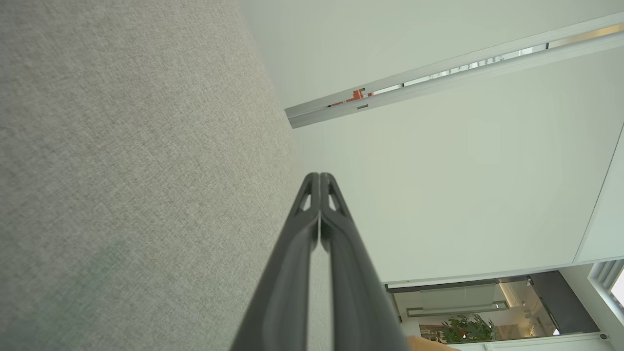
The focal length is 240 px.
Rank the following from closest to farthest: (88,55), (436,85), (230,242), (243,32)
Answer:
(88,55) < (230,242) < (243,32) < (436,85)

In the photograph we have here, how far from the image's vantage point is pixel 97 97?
0.135 metres

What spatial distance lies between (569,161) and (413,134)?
0.571 meters

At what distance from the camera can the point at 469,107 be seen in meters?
0.712

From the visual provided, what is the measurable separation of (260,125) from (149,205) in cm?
18.2

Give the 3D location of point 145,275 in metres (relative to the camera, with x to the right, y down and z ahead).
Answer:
(-0.104, 0.068, 0.143)

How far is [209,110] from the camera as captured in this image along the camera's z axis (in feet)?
0.729

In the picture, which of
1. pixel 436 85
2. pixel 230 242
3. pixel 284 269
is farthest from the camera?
pixel 436 85

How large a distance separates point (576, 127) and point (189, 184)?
43.00 inches

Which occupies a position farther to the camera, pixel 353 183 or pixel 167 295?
pixel 353 183

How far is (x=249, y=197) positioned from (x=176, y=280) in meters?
0.108

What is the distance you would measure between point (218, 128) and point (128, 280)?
143 millimetres

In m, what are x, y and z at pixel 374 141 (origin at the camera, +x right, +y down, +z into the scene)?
(0.211, -0.088, 0.804)

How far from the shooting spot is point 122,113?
14.7cm

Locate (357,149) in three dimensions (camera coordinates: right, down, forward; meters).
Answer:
(0.155, -0.061, 0.827)

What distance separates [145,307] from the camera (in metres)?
0.139

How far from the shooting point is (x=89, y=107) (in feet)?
0.427

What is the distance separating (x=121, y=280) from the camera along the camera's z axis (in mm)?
130

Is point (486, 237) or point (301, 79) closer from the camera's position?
point (301, 79)

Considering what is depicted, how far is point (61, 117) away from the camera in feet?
0.385

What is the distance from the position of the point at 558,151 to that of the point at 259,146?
1.017 m

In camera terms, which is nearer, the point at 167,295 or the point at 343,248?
the point at 343,248

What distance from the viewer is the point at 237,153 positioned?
9.85 inches
